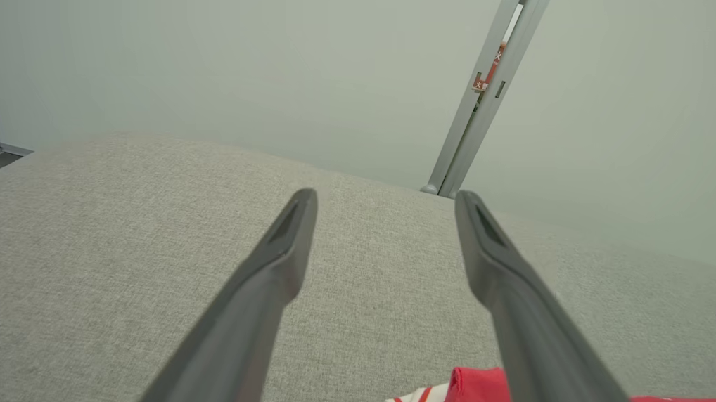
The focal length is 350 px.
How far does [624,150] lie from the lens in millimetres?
715

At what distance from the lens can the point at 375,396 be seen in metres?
0.212

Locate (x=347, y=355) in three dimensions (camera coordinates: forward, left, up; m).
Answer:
(0.229, 0.007, -0.100)

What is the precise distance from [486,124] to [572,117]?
179mm

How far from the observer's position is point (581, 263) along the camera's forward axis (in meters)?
0.397

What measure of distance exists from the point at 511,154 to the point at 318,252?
0.589 metres

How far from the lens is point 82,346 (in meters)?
0.197

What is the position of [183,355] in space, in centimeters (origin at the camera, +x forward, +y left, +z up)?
(6.2, 3.1, -2.7)

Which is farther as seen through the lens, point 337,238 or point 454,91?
point 454,91

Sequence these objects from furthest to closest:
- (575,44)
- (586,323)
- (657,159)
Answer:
(657,159), (575,44), (586,323)

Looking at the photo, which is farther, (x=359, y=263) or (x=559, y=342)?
(x=359, y=263)

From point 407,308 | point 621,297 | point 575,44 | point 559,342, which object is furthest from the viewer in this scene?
point 575,44

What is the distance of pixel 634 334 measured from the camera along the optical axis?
309mm

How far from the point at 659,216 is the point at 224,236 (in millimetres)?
994

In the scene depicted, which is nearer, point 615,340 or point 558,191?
point 615,340

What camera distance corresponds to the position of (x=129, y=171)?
0.342 metres

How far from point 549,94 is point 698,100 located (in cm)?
32.3

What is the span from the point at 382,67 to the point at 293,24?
183 mm

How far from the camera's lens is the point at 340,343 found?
23.4 centimetres

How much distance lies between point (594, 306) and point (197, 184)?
40.9 cm

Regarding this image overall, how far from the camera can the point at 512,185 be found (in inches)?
30.46

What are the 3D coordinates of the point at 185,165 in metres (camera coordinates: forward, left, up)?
(0.373, 0.184, 0.039)

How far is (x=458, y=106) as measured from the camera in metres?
0.685
